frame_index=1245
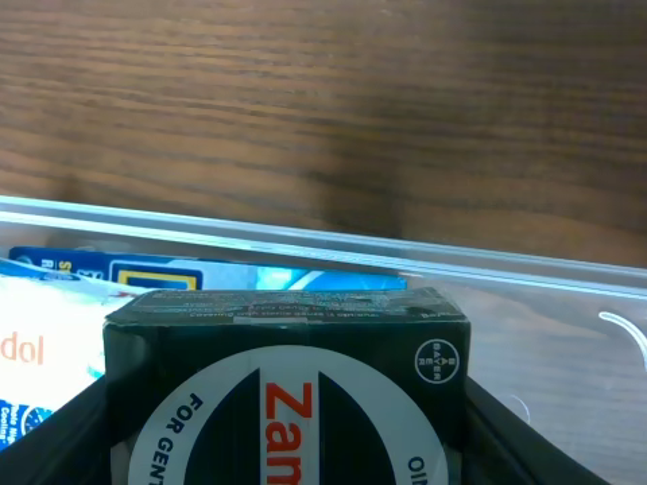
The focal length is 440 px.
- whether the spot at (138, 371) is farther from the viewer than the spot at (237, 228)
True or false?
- false
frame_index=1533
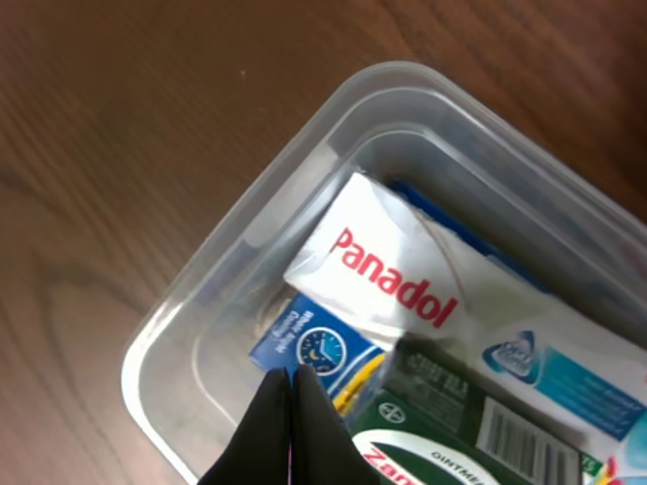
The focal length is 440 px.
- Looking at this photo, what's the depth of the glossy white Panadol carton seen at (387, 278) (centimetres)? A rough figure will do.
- The depth of the glossy white Panadol carton seen at (387, 278) is 15 centimeters.
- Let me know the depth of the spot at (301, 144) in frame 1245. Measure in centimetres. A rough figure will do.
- From where the picture was taken, the spot at (301, 144) in frame 1245 is about 21 centimeters away.
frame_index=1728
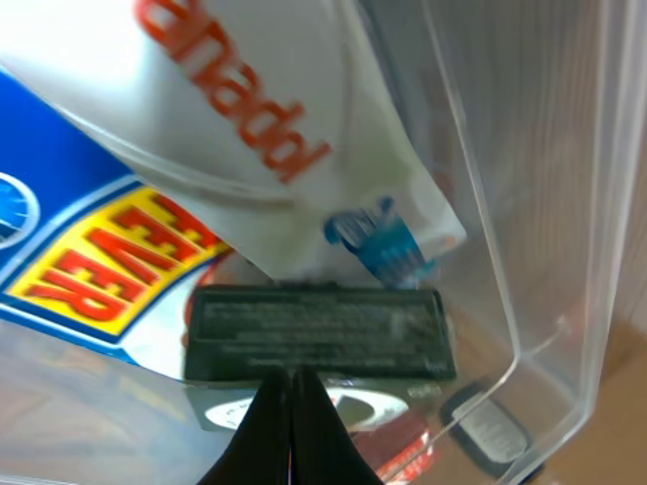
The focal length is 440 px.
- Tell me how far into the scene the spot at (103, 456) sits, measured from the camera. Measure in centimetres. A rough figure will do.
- Seen from the camera, the spot at (103, 456) lies at a depth of 20 centimeters.
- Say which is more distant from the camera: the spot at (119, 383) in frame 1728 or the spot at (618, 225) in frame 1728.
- Of the spot at (119, 383) in frame 1728 and the spot at (618, 225) in frame 1728, the more distant from the viewpoint is the spot at (618, 225) in frame 1728.
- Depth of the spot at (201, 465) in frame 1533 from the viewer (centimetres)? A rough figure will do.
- From where the picture was taken, the spot at (201, 465) in frame 1533 is about 22 centimeters away.
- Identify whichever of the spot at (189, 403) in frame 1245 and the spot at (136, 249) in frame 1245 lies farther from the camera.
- Between the spot at (189, 403) in frame 1245 and the spot at (136, 249) in frame 1245, the more distant from the lens is the spot at (136, 249) in frame 1245.
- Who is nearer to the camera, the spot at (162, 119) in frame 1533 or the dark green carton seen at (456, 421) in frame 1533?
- Between the spot at (162, 119) in frame 1533 and the dark green carton seen at (456, 421) in frame 1533, the one closer to the camera is the dark green carton seen at (456, 421) in frame 1533.
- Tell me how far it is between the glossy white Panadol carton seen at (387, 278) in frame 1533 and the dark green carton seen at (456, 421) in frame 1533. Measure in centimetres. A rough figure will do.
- A straight line from the glossy white Panadol carton seen at (387, 278) in frame 1533 to the dark green carton seen at (456, 421) in frame 1533 would be 5 centimeters long.
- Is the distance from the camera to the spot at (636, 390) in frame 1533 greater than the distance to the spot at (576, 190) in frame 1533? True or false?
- false
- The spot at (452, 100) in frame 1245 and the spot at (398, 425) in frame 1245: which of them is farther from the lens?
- Looking at the spot at (452, 100) in frame 1245 and the spot at (398, 425) in frame 1245, the one further back is the spot at (452, 100) in frame 1245.
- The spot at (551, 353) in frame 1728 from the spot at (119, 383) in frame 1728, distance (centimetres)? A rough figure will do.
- Between the spot at (551, 353) in frame 1728 and the spot at (119, 383) in frame 1728, the distance is 44 centimeters.
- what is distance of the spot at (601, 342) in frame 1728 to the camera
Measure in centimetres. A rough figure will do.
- The camera is separated from the spot at (601, 342) in frame 1728 by 55 centimeters.
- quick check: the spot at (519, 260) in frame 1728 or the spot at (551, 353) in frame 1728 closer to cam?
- Between the spot at (519, 260) in frame 1728 and the spot at (551, 353) in frame 1728, the lens is nearest to the spot at (519, 260) in frame 1728.
